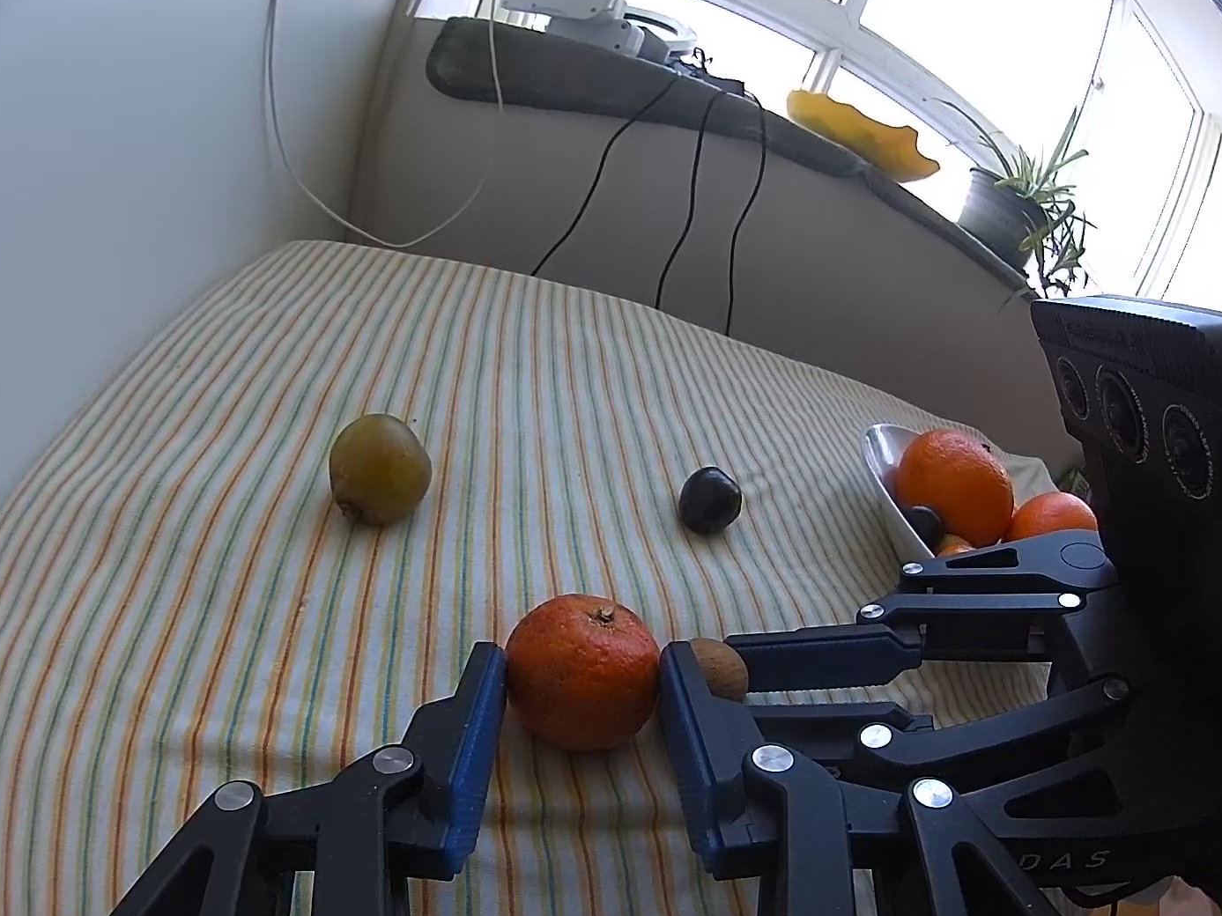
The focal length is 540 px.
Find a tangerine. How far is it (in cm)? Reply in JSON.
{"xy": [582, 683], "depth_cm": 11.2}
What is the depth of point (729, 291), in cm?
50.8
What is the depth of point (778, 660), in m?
0.14
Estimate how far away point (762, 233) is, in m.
0.46
